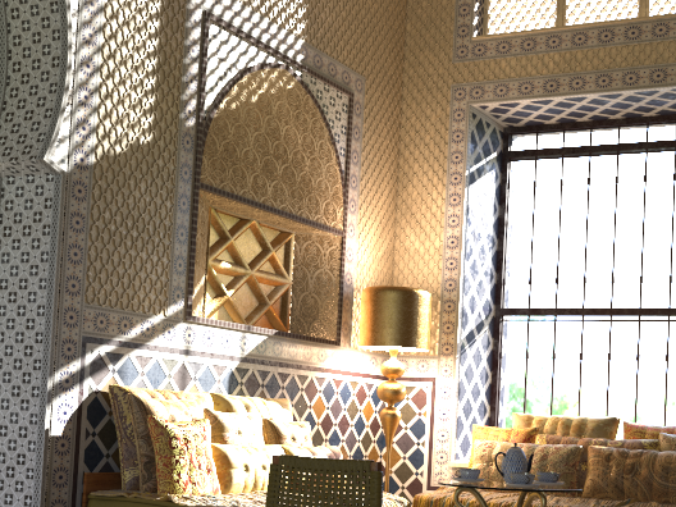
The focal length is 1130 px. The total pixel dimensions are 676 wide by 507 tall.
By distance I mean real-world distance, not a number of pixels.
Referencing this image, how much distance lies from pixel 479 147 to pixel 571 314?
2.14m

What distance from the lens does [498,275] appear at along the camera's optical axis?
13201 mm

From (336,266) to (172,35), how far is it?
3126mm

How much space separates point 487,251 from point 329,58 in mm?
2863

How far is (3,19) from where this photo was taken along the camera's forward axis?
9.09 m

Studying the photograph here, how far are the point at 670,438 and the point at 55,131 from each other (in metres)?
6.09

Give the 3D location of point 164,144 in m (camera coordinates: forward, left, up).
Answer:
(9.66, 1.40, 0.88)

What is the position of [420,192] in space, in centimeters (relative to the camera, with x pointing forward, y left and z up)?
(1283, -93, 68)

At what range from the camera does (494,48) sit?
12.6 metres

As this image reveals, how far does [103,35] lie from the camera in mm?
9117

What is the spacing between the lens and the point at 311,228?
38.0 feet

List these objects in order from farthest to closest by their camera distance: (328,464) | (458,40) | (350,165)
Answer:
1. (458,40)
2. (350,165)
3. (328,464)

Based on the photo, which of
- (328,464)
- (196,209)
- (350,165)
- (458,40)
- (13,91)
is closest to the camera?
(328,464)

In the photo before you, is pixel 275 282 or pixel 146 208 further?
pixel 275 282

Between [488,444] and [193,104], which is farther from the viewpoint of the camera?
[488,444]

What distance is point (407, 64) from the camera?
519 inches

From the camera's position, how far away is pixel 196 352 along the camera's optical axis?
32.4ft

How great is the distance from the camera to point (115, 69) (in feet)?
30.2

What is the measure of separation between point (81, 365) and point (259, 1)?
13.1ft

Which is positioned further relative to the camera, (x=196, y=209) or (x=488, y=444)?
(x=488, y=444)

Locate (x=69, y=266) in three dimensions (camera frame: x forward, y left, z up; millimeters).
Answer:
(8686, 1966, -114)

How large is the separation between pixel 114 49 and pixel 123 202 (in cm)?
117

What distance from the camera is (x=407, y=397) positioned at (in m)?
12.5
